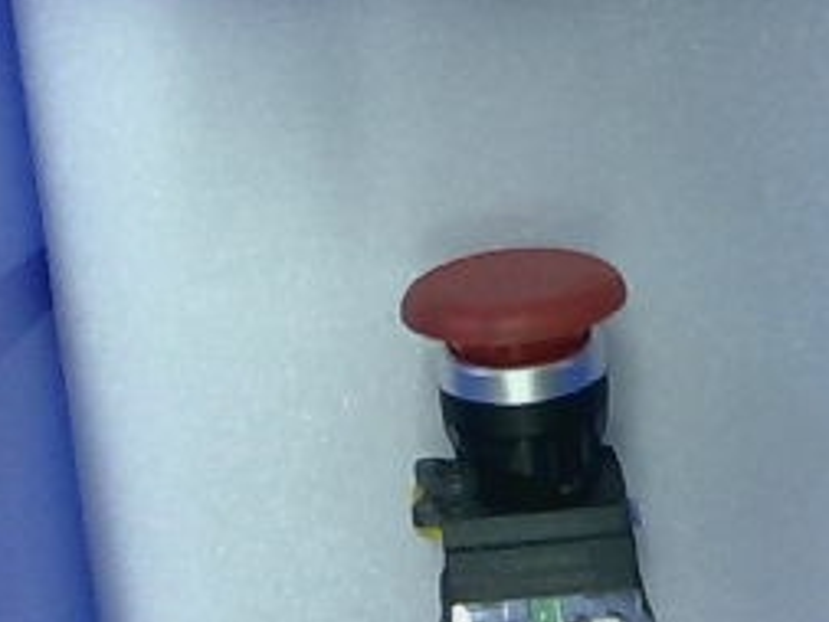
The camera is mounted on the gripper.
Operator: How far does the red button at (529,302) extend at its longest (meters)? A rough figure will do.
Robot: 0.04 m
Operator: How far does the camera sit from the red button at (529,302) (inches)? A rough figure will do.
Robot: 10 in
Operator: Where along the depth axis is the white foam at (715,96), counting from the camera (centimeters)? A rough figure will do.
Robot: 27 cm
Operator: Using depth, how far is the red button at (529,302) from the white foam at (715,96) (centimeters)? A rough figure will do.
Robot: 6 cm
